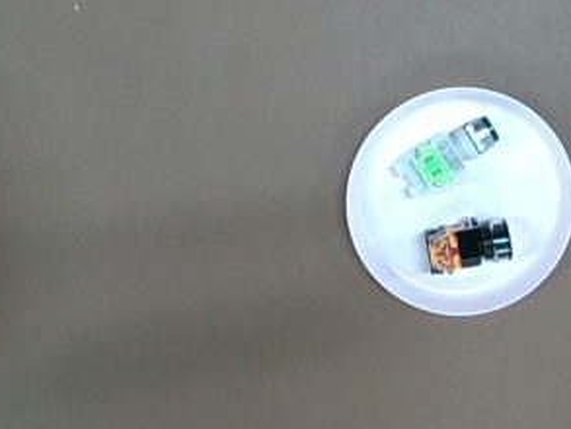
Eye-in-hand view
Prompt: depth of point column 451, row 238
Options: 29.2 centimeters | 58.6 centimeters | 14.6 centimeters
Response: 58.6 centimeters

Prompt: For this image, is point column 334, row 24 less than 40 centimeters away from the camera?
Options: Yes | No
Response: No

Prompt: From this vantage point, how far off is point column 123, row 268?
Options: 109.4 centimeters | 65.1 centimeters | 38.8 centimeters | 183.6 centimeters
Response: 65.1 centimeters

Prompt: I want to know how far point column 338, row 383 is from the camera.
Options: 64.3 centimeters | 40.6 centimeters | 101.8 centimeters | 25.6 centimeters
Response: 64.3 centimeters

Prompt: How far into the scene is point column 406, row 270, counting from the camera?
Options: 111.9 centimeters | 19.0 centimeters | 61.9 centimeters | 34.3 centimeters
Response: 61.9 centimeters

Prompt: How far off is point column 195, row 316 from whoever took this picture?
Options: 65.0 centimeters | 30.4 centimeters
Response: 65.0 centimeters

